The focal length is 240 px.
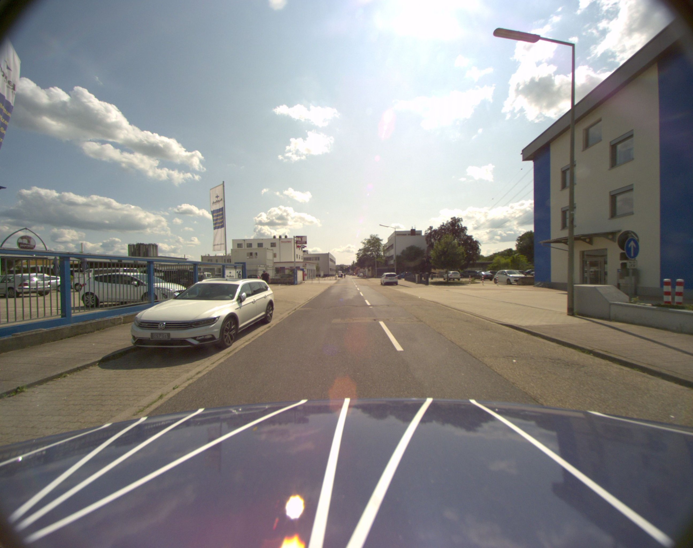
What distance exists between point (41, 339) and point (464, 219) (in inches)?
2688

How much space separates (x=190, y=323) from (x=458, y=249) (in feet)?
90.8

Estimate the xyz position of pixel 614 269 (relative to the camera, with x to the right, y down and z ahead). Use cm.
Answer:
(1611, -42, 1472)

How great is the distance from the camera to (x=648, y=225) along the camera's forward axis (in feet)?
42.1

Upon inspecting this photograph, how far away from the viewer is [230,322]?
5.44 meters

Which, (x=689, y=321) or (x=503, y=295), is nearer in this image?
(x=689, y=321)

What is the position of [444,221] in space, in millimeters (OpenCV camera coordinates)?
(24651, -13855, 61847)

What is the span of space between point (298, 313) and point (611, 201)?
1973 centimetres

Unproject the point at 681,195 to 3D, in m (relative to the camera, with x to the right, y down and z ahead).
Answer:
(15.70, -3.80, 11.46)

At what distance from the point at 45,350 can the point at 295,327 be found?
17.8 feet

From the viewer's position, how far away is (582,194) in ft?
55.1

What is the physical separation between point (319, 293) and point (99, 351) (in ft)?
55.2

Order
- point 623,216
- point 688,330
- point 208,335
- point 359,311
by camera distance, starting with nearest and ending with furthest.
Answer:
point 208,335, point 688,330, point 359,311, point 623,216

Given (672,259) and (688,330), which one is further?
(672,259)

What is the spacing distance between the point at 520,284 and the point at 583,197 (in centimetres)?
846

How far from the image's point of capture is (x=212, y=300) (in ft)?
23.1

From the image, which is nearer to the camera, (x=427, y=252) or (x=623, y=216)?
(x=623, y=216)

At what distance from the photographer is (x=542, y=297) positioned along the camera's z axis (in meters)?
13.1

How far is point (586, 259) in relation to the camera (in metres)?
17.1

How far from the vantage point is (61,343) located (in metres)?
5.44

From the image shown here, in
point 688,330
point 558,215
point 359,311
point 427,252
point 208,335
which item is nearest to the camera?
point 208,335

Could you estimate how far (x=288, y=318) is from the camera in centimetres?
956

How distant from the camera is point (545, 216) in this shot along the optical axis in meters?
20.4
